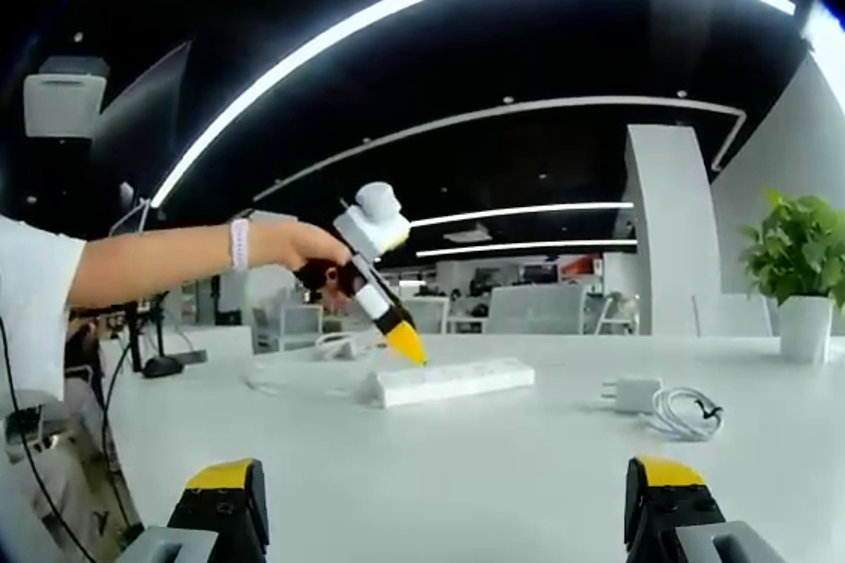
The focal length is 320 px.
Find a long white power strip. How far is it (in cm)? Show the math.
Position in the image: (479, 377)
Opposite edges: (368, 391), (534, 371)
Size in pixels = sqrt((534 - 368)^2 + (391 - 371)^2) = 167 px
Physical size ≈ 22.9 cm
Depth = focal length * physical size / size in pixels = 320 * 22.9 / 167 = 43.9 cm
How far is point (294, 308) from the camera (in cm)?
298.6
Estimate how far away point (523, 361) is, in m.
0.637
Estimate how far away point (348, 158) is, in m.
3.408
